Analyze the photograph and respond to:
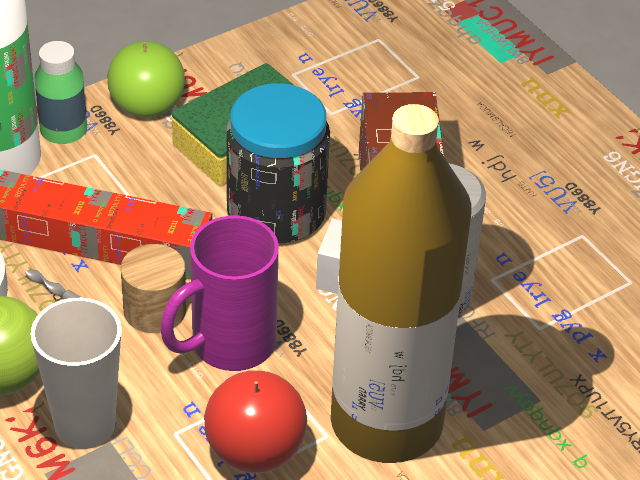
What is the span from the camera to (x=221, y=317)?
1404 mm

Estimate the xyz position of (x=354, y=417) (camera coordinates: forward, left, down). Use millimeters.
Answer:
(1366, -26, 132)

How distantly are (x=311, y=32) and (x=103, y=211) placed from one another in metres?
0.336

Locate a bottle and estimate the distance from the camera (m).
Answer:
[399,294], 1.254 m

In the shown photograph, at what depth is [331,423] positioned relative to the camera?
1415mm

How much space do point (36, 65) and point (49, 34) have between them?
0.262 feet

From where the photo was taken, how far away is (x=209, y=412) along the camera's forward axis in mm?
1352

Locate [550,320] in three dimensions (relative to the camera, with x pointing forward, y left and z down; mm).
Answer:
(1496, -188, 66)

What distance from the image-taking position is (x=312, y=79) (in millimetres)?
1695

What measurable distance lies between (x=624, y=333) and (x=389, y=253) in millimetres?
337

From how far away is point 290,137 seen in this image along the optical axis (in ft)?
4.825

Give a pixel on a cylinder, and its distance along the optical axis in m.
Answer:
(151, 285), 1.438 m

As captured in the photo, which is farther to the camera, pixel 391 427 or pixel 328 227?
pixel 328 227

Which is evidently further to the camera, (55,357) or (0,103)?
(0,103)

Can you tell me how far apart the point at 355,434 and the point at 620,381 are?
0.227 meters

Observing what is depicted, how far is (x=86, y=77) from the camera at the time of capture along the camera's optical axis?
116.16 inches

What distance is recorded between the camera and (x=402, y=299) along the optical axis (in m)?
1.258

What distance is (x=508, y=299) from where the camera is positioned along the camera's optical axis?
59.49 inches
